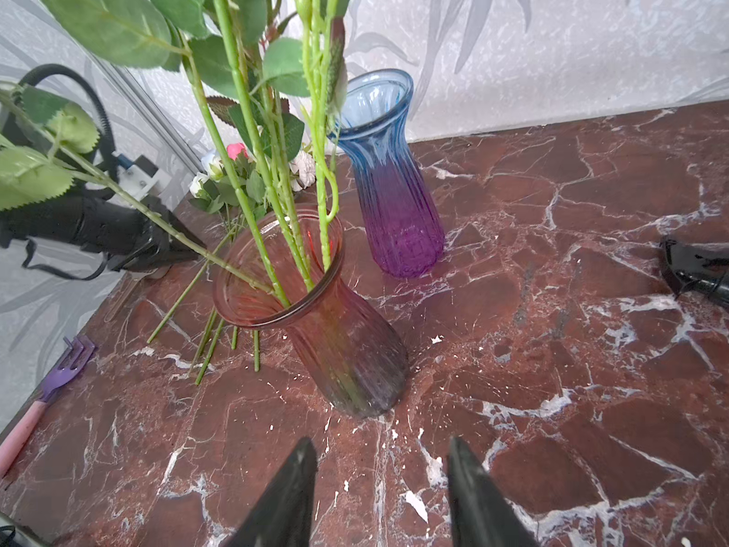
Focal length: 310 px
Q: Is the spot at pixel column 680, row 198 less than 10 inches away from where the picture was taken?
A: No.
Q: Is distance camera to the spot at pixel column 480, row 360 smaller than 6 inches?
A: No.
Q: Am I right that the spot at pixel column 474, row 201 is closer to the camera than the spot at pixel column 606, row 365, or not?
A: No.
